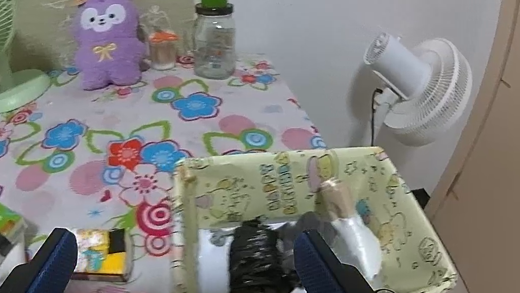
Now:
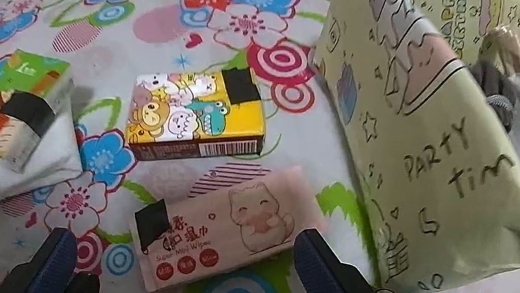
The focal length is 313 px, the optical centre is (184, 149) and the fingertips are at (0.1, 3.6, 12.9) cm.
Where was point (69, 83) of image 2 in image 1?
[22, 226]
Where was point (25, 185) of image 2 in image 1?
out of view
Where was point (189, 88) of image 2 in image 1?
[88, 239]
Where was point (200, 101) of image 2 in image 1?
[91, 250]
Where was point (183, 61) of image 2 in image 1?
[95, 212]
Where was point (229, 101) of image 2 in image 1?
[107, 251]
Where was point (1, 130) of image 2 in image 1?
out of view
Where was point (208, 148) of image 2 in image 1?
[93, 277]
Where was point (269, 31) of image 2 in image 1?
[158, 191]
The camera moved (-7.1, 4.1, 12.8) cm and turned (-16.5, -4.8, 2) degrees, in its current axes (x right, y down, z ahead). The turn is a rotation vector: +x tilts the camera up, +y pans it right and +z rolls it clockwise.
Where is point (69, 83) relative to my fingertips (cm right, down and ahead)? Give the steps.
Match in image 1: (22, 226)
Lens distortion: too large to triangulate
Estimated depth ≈ 18.4 cm
Right of the camera ≈ -7.2 cm
Down from the camera ≈ -4.1 cm
Offset = (right, down, depth) − fingertips = (-7.2, -4.1, 18.4) − (0.1, 3.6, 12.9) = (-7.3, -7.7, 5.5) cm
Between the fingers? no
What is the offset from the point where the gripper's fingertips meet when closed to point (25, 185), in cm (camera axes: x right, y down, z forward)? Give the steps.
Match in image 1: out of view, so can't triangulate
Estimated depth ≈ 17.3 cm
Right of the camera ≈ -9.7 cm
Down from the camera ≈ 2.2 cm
Offset = (right, down, depth) − fingertips = (-9.7, 2.2, 17.3) − (0.1, 3.6, 12.9) = (-9.8, -1.4, 4.4) cm
Between the fingers? no
